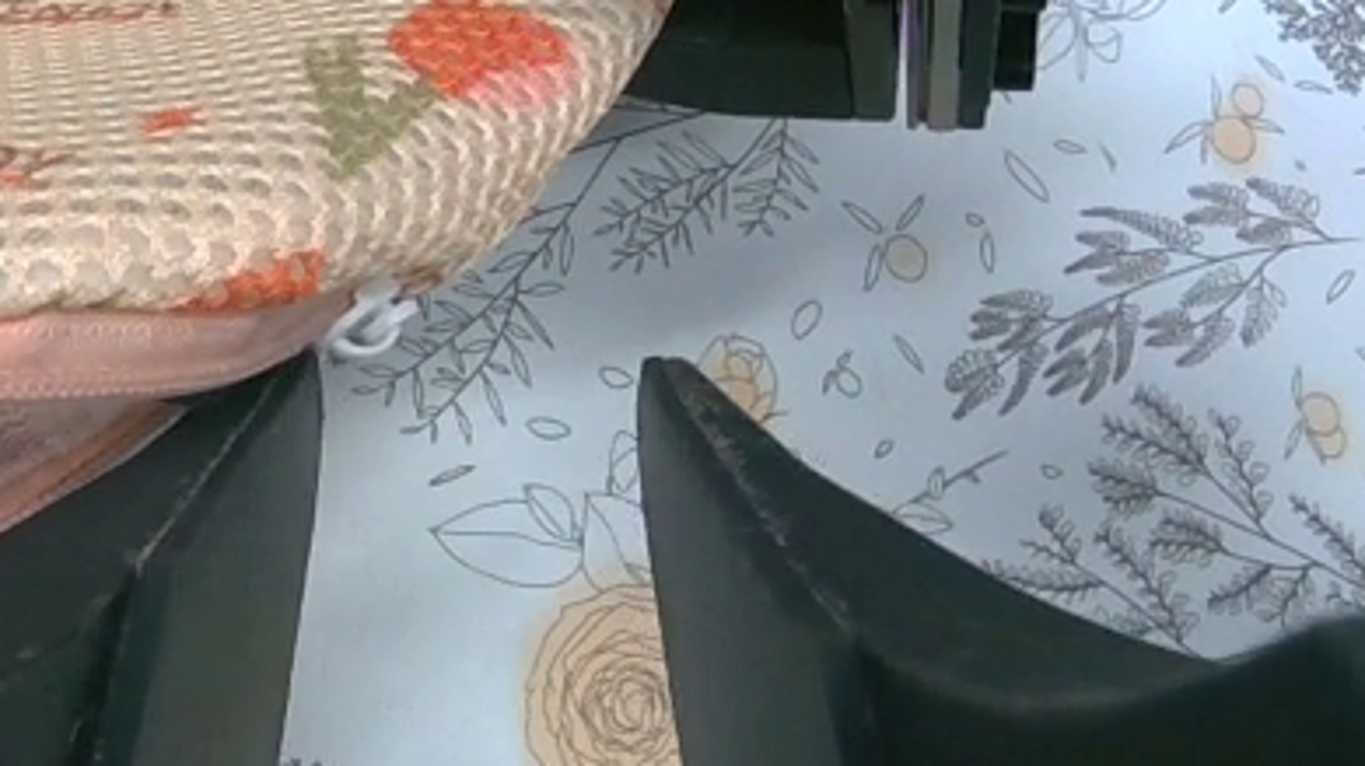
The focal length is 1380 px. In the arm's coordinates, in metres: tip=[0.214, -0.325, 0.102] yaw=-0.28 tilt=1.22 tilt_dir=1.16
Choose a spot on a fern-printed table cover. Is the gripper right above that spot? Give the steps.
Fern-printed table cover: at (1233, 348)
Spot straight below the gripper: (323, 480)
Error right in the picture ~ 0.185 m
Error up in the picture ~ 0.034 m
Picture right, in the arm's axes = (cos(yaw), sin(yaw)) = (cos(-0.28), sin(-0.28)) = (0.961, -0.276)
Picture up, in the arm's axes = (-sin(yaw), cos(yaw)) = (0.276, 0.961)
Move = error right * picture right + error up * picture up = 0.185 * (0.961, -0.276) + 0.034 * (0.276, 0.961) = (0.187, -0.018) m
New position = tip + move = (0.214, -0.325) + (0.187, -0.018) = (0.401, -0.343) m
Length of the move = sqrt(0.187**2 + (-0.018)**2) = 0.188 m
Lined up (within 0.02 m)? 0.188 >= 0.02, so no
